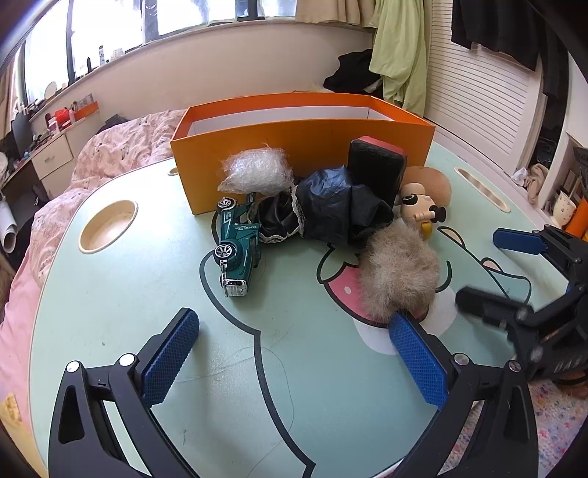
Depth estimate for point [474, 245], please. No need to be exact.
15 cm.
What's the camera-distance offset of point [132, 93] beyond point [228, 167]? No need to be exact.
74 cm.
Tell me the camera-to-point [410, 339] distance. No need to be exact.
8 cm.
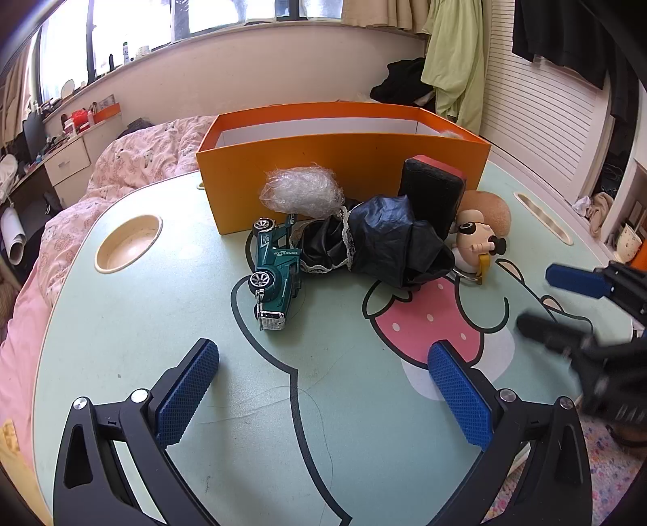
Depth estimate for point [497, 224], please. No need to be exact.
15 cm.
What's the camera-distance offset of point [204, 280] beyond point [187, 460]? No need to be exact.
7 cm.
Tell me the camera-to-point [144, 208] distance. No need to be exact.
21 cm.
